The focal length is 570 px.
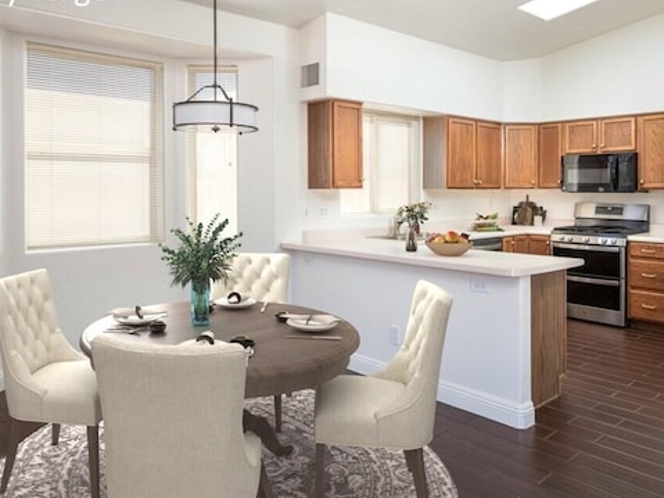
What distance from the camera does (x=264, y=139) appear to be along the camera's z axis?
15.8 feet

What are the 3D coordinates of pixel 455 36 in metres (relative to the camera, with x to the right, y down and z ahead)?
(1.20, -2.06, 5.60)

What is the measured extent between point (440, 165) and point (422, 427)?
4.25 metres

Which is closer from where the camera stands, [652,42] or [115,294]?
[115,294]

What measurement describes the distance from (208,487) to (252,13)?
3.87m

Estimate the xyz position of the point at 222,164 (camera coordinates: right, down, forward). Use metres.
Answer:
(-0.93, -0.72, 4.87)

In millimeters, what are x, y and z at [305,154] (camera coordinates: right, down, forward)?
(-233, -830, 5048)

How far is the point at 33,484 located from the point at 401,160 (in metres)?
4.65

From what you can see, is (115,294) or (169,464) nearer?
(169,464)

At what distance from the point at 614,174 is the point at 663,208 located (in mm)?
634

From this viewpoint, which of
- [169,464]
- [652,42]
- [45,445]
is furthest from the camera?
[652,42]

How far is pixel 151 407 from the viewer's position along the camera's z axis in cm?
167

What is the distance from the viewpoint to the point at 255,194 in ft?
15.9

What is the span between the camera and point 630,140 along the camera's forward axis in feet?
19.4

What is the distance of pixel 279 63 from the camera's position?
4.84 metres

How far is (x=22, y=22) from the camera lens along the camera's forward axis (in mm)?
3766

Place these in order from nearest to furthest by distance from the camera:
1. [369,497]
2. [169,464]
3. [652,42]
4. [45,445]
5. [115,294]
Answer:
[169,464]
[369,497]
[45,445]
[115,294]
[652,42]

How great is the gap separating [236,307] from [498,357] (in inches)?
62.6

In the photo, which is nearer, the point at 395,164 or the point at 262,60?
the point at 262,60

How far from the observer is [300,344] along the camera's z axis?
2.35 m

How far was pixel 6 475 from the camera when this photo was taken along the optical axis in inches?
98.9

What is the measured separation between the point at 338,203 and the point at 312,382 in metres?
3.38

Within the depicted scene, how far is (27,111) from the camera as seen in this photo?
13.3 feet
